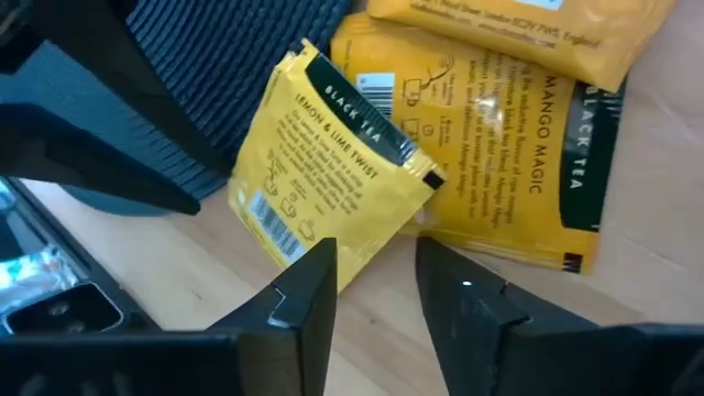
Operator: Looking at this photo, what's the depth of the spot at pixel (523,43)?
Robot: Roughly 75 millimetres.
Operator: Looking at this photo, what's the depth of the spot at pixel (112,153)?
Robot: Roughly 133 millimetres.
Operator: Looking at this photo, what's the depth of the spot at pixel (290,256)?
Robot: Roughly 123 millimetres.
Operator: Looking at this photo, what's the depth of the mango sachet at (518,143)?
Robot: Roughly 82 millimetres.
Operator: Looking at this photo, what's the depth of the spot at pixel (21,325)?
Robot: Roughly 183 millimetres.
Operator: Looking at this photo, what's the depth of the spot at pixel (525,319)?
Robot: Roughly 61 millimetres.
